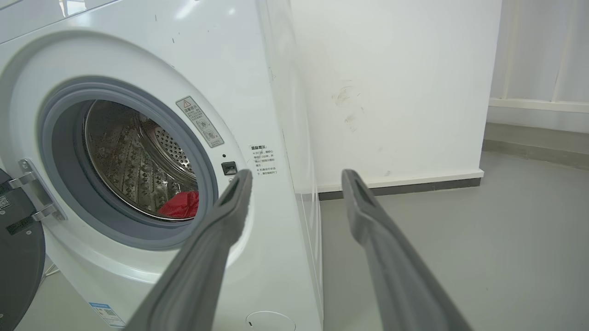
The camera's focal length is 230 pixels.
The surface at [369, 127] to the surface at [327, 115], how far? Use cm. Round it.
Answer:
17
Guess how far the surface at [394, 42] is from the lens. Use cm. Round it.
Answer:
78
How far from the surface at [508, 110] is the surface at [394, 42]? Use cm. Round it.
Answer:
103
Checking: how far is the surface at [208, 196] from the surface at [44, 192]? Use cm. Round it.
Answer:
35
